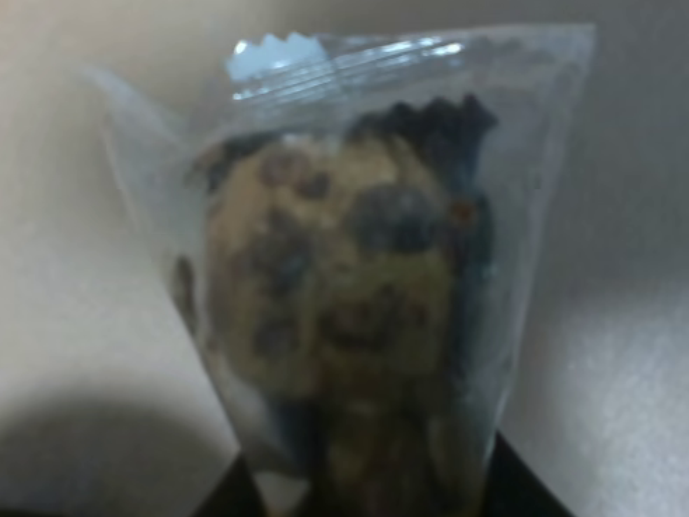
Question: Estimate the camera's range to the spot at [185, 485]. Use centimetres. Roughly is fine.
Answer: 15 cm

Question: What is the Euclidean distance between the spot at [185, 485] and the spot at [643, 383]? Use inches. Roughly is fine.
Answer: 3 in

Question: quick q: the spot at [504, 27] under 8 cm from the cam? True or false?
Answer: false

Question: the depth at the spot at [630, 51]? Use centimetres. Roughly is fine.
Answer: 13 cm

